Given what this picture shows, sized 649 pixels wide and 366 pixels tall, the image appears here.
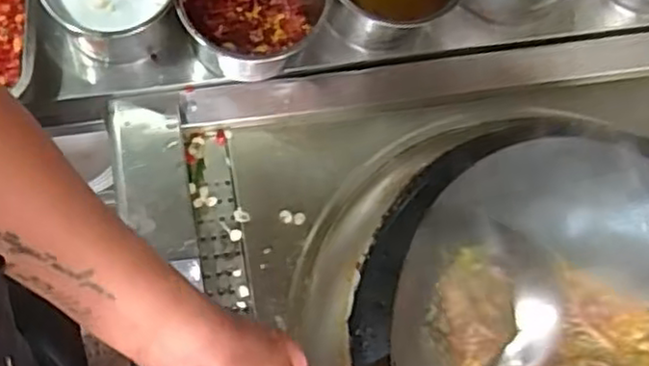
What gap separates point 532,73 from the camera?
2.728 feet

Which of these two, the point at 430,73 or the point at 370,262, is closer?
the point at 370,262

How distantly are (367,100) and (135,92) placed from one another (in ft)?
0.857

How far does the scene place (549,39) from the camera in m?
0.831

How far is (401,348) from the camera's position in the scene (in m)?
0.621

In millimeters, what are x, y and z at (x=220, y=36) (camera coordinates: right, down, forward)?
(-112, -157, 725)

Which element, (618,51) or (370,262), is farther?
(618,51)

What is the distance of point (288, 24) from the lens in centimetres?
76.2

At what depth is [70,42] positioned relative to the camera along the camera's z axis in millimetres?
715

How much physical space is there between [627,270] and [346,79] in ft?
1.118

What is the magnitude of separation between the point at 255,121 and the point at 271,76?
54mm

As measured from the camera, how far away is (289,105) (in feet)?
2.530

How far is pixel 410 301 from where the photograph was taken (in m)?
0.627

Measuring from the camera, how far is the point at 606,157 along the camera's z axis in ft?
2.264

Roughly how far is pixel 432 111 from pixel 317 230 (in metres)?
0.194

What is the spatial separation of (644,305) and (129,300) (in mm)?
562

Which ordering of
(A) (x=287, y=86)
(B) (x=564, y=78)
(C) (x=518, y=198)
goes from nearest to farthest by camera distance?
(C) (x=518, y=198) < (A) (x=287, y=86) < (B) (x=564, y=78)

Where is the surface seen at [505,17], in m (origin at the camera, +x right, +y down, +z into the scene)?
(0.195, -0.185, 0.813)

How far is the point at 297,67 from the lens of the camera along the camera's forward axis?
762mm

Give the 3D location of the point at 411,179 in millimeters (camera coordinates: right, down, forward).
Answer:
(85, -4, 738)

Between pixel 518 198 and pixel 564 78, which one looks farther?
pixel 564 78

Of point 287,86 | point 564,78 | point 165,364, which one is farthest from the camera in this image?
point 564,78

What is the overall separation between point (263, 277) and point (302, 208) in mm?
89
